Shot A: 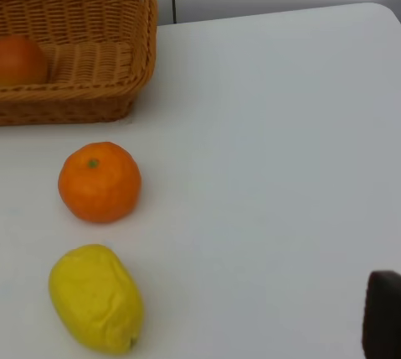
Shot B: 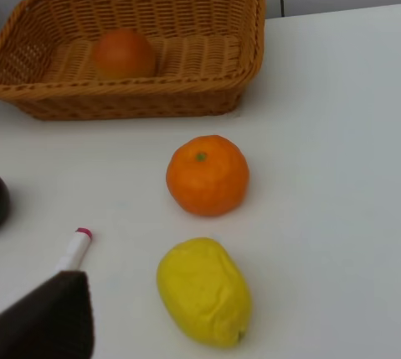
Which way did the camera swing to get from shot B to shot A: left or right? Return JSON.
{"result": "right"}
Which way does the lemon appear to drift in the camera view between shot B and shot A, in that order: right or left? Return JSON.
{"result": "left"}
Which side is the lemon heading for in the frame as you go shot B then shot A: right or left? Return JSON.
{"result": "left"}
